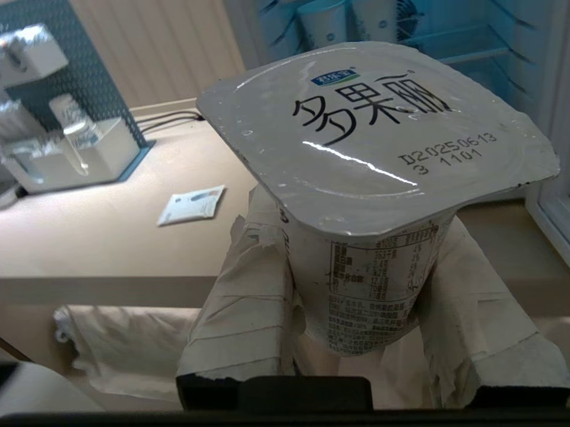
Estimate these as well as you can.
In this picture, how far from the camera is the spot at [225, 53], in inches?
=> 44.1 in.
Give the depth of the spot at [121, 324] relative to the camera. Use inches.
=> 44.0 in.
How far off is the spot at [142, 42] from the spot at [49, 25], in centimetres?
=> 27.7 cm.
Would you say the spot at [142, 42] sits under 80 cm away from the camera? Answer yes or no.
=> No.
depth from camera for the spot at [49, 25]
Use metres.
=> 0.919 m.
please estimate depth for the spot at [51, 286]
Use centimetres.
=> 77.5 cm.
